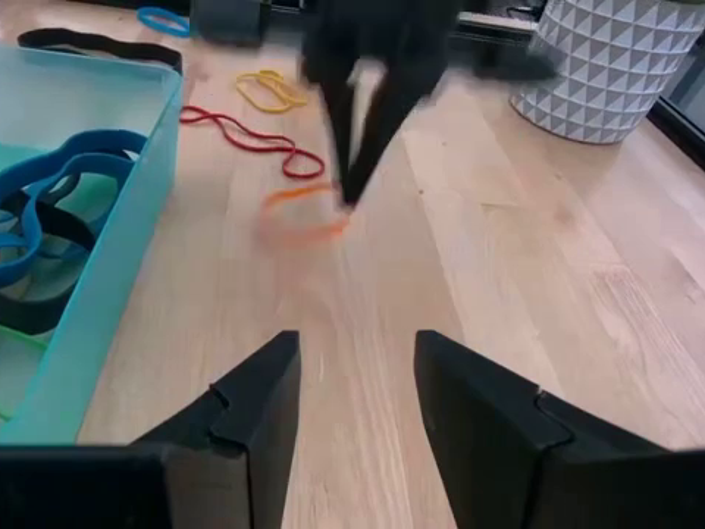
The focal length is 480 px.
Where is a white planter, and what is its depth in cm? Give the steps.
Position in the image: (624, 38)
Edges: (537, 35), (667, 81)
Size in pixels = √((667 - 537)² + (81 - 35)²) = 138 px
Real size ≈ 11.9 cm
Distance = focal length × real size / size in pixels = 480 × 11.9 / 138 = 41.4 cm
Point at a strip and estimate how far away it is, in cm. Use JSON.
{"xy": [31, 316], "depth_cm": 20.7}
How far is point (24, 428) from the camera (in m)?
0.146
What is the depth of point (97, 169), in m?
0.286
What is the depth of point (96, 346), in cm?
20.5
